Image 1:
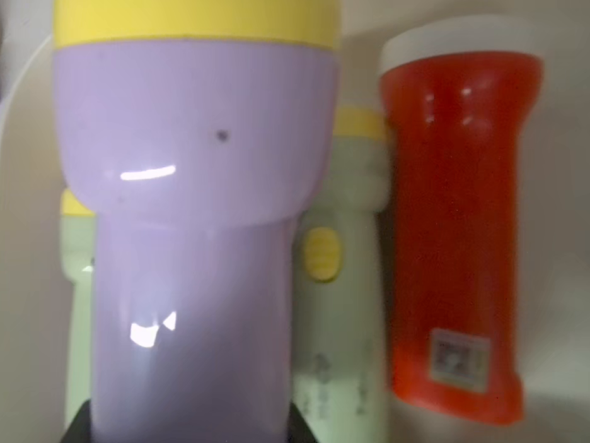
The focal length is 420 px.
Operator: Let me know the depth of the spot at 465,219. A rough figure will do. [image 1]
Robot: about 6 inches
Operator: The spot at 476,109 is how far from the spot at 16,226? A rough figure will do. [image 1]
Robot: about 7 inches
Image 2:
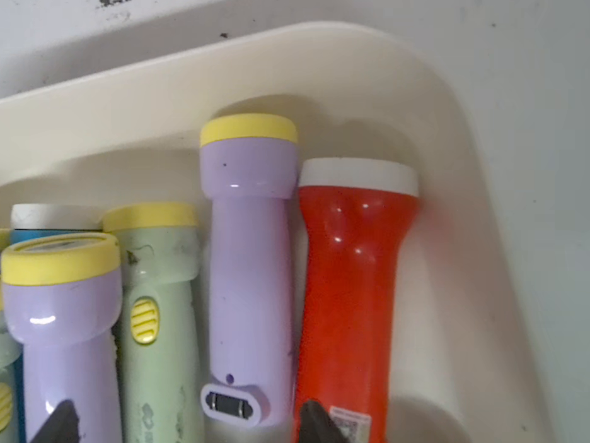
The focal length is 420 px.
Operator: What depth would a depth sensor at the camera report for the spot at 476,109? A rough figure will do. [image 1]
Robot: about 6 inches
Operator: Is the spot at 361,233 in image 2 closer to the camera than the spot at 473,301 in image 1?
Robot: no
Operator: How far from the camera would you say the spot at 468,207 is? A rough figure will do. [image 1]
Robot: about 6 inches
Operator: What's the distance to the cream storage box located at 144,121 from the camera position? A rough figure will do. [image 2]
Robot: about 8 inches
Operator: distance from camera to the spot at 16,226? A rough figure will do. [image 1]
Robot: about 6 inches
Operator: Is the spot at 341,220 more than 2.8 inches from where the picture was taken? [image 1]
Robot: yes
